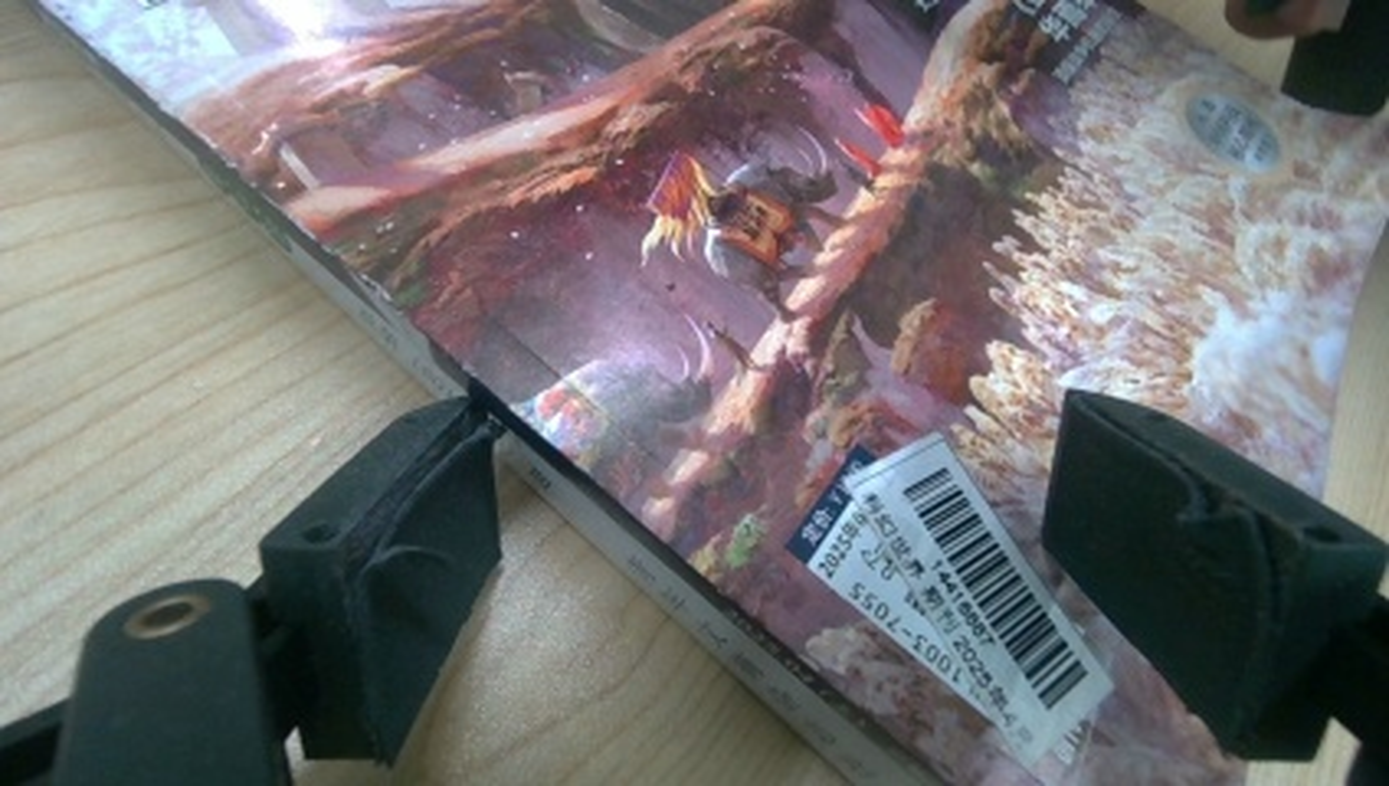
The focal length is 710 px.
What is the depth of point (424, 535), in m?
0.070
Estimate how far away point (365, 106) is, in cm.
9.5
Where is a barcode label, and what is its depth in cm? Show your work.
Position in the image: (964, 591)
Endpoints: (882, 459), (1070, 727)
Size in the image = √((1070 − 882)² + (727 − 459)²) = 327 px
Real size ≈ 3.8 cm
Distance = focal length × real size / size in the image = 710 × 3.8 / 327 = 8.3 cm
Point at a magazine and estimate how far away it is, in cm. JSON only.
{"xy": [738, 247], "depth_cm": 10.1}
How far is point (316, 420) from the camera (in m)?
0.105
